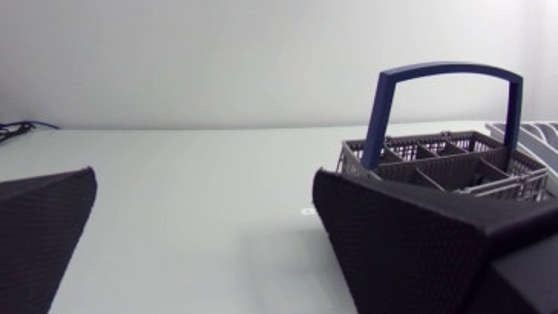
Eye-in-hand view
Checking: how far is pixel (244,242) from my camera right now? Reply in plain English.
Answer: The estimated depth of pixel (244,242) from the camera is 0.402 metres.
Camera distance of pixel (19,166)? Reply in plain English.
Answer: The estimated depth of pixel (19,166) from the camera is 0.503 metres.
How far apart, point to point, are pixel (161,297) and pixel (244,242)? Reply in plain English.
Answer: The straight-line distance between pixel (161,297) and pixel (244,242) is 0.126 metres.
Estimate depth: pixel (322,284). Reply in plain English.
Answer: Pixel (322,284) has a depth from the camera of 0.342 metres.
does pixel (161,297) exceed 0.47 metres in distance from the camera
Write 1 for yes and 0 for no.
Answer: 0
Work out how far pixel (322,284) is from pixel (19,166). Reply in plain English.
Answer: Taking depth into account, pixel (322,284) and pixel (19,166) are 0.544 metres apart.
